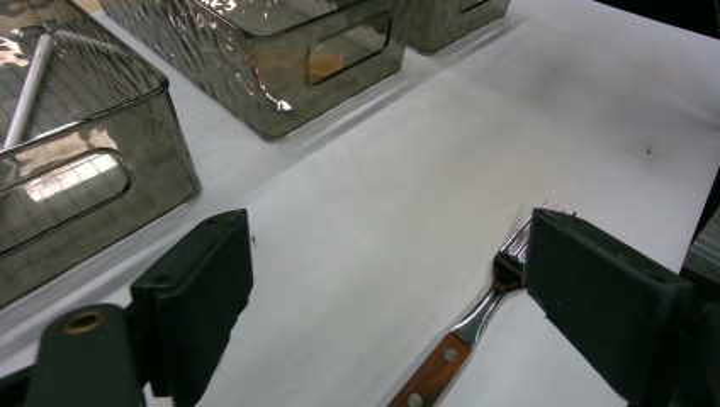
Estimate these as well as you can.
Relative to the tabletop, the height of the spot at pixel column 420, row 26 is 2.4 centimeters.
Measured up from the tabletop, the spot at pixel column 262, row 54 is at 6.7 centimeters.
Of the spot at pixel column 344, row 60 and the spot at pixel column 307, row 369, the spot at pixel column 307, row 369 is lower.
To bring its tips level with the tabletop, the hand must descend 8.7 centimeters.
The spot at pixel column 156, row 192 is 2.2 centimeters above the tabletop.
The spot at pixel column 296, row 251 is 0.0 centimeters above the tabletop.
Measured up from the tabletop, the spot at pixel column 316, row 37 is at 6.5 centimeters.
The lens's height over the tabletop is 18.0 centimeters.
